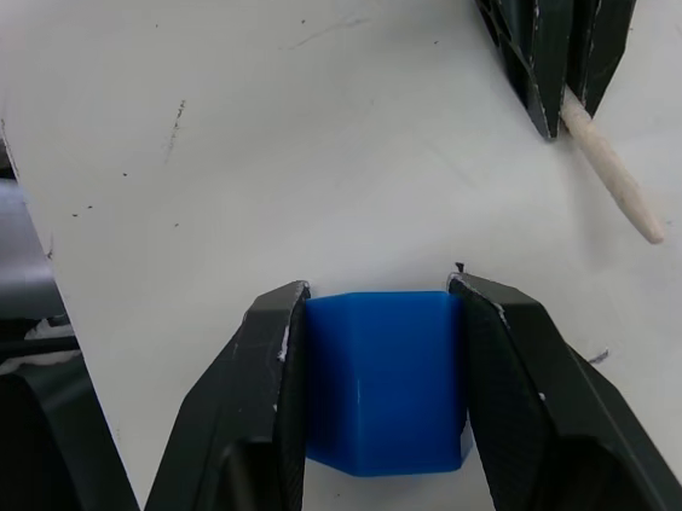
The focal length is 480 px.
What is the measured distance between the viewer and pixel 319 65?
0.126 m

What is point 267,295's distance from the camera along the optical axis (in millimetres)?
93

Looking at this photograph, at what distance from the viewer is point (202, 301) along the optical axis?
0.110 metres

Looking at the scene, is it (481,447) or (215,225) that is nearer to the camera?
(481,447)

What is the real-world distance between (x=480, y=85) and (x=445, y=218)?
0.037 meters

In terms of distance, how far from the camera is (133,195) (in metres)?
0.119

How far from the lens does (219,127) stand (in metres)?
0.123

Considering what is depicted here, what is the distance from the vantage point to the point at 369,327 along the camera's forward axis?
0.259ft

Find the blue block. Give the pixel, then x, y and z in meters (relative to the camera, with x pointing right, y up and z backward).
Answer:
(383, 377), at (0.007, -0.020, -0.078)

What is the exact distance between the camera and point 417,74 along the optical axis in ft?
0.405

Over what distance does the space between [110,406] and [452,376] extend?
3.01 inches

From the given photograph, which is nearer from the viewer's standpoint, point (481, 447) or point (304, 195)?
point (481, 447)

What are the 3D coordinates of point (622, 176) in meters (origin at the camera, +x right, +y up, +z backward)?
(0.062, 0.017, -0.105)

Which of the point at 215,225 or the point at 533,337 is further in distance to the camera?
the point at 215,225

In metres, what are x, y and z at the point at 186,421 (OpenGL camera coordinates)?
(-0.020, -0.022, -0.062)

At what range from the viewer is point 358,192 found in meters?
0.115

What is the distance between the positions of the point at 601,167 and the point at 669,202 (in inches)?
0.74
